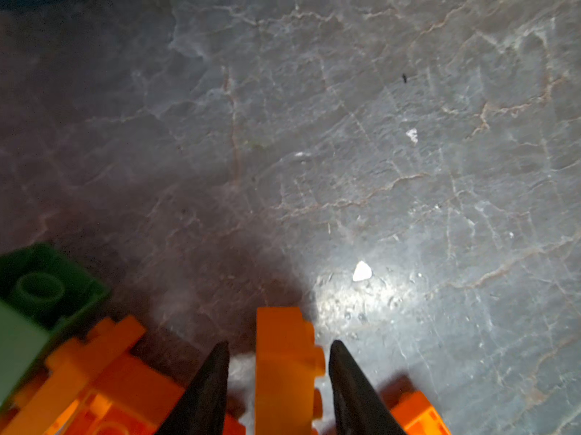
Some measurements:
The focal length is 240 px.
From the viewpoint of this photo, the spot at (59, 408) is 7 cm away.
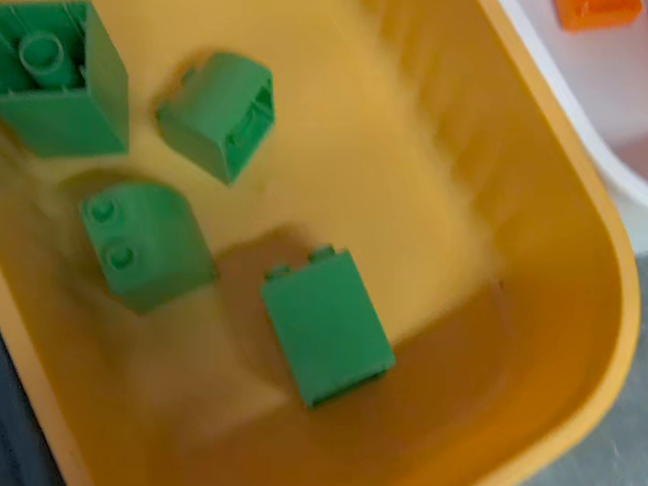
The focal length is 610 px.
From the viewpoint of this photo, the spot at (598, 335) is 17 cm away.
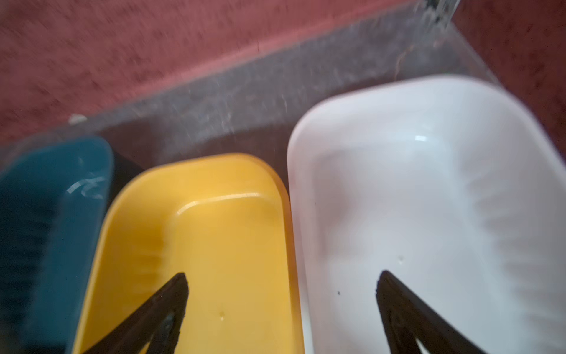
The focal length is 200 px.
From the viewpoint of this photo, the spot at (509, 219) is 17 cm away.
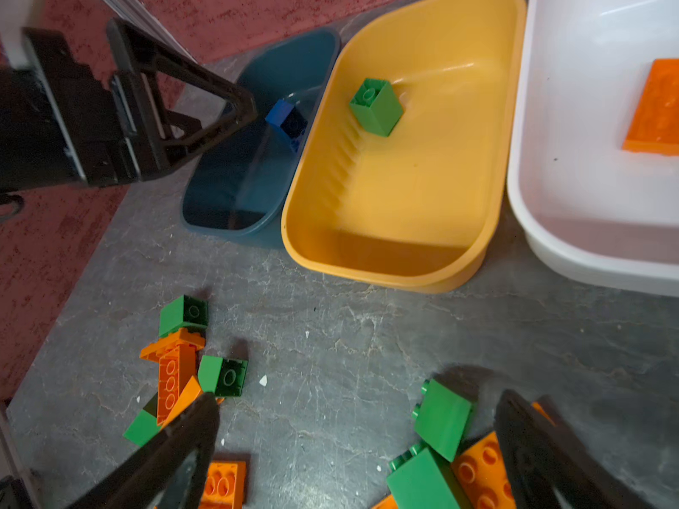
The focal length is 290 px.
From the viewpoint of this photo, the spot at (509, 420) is 8 cm away.
